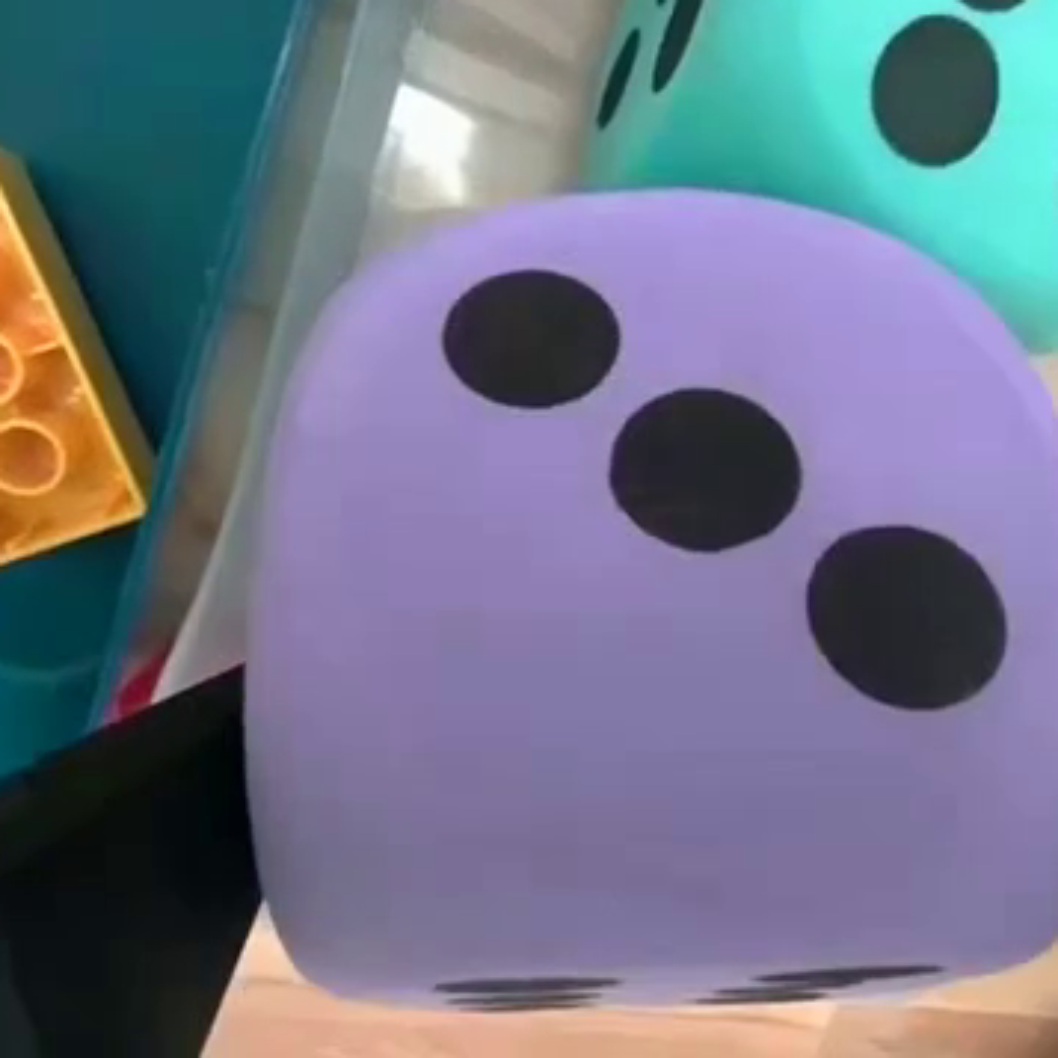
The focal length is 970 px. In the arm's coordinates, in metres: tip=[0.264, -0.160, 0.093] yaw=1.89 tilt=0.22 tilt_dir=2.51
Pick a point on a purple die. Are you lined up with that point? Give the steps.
Purple die: at (674, 597)
Going straight down, the gripper lands at: (672, 690)
Offset right in the image ≈ -0.009 m
Offset up in the image ≈ 0.020 m
Image right, in the arm's axes = (cos(yaw), sin(yaw)) = (cos(1.89), sin(1.89)) = (-0.314, 0.949)
Image up, in the arm's axes = (-sin(yaw), cos(yaw)) = (-0.949, -0.314)
Move = offset right * image right + offset up * image up = -0.009 * (-0.314, 0.949) + 0.020 * (-0.949, -0.314) = (-0.016, -0.015) m
Target = tip + move = (0.264, -0.160) + (-0.016, -0.015) = (0.248, -0.175) m
Distance to move = sqrt((-0.016)^2 + (-0.015)^2) = 0.022 m
Lined up (within 0.02 m)? 0.022 >= 0.02, so no
